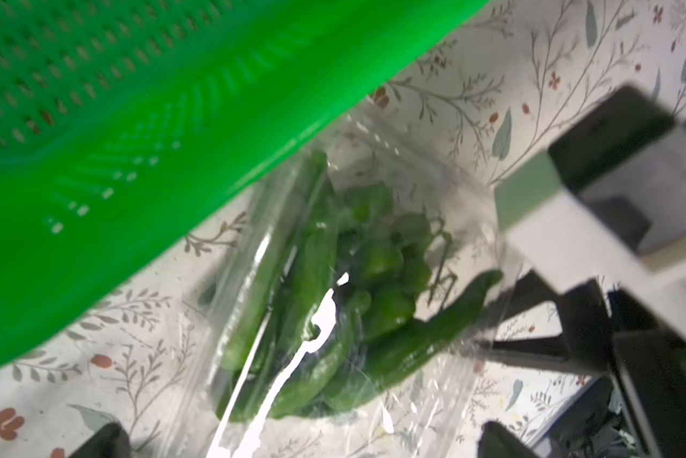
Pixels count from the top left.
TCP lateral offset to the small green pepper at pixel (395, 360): Right: 5 cm.
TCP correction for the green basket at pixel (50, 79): Left: 10 cm, up: 7 cm.
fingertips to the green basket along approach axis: 10 cm.
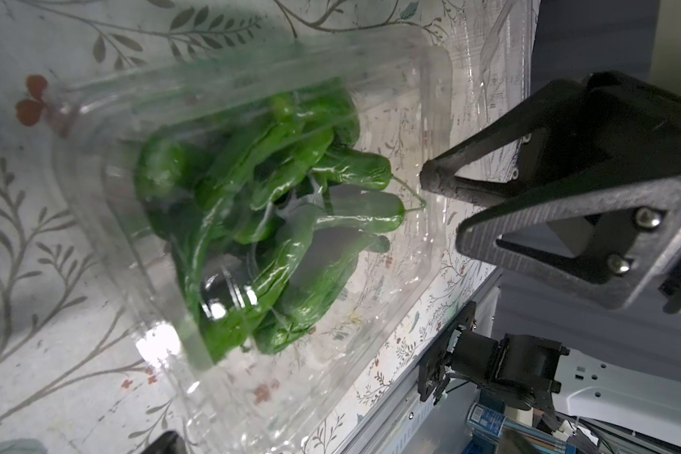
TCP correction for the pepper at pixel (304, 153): Left: 1 cm, up: 7 cm.
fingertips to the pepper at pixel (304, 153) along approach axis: 8 cm.
